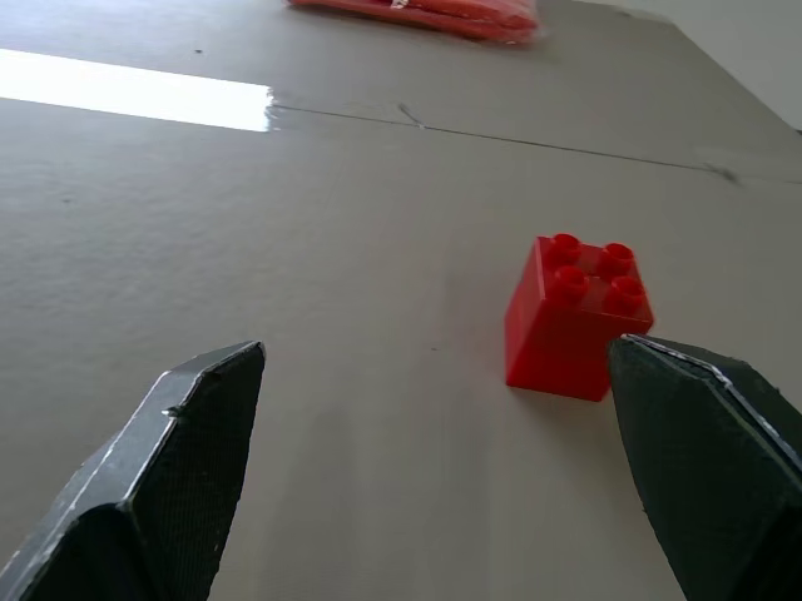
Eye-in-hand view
The real-world width of the small red plastic studded brick is close to 4 centimetres.
